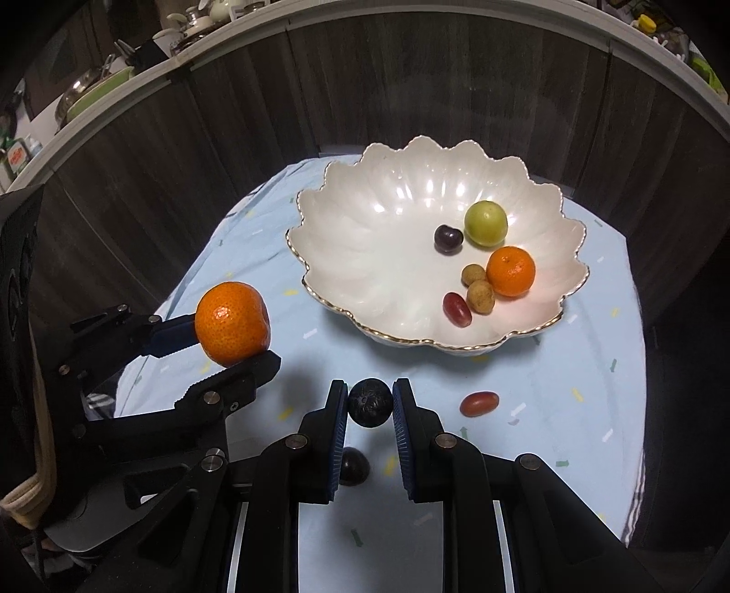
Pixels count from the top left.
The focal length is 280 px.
Input: Looking at this photo, what's the depth of the surface at <430, 230>?
Output: 30.4 centimeters
Input: What is the depth value of the surface at <187, 158>?
Output: 60.0 centimeters
Input: Tell me how far into the scene the surface at <217, 192> sits, measured from the camera.
Output: 76.5 centimeters
